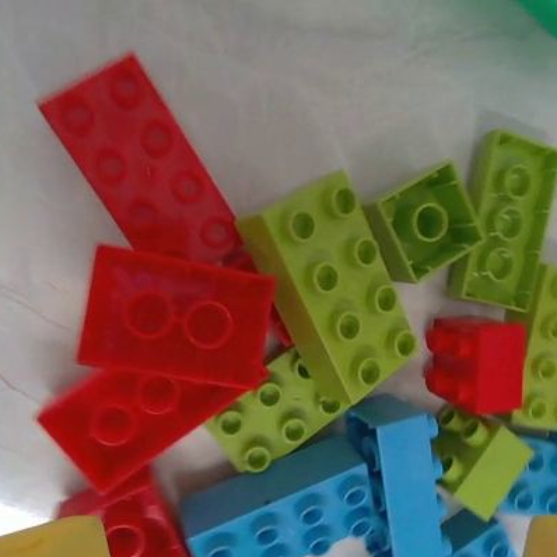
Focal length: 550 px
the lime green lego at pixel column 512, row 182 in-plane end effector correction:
7.8cm right, 3.3cm up
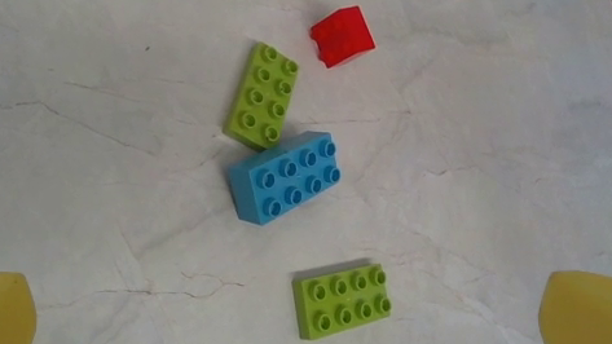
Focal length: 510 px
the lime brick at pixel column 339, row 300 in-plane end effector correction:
3.2cm right, 15.5cm down
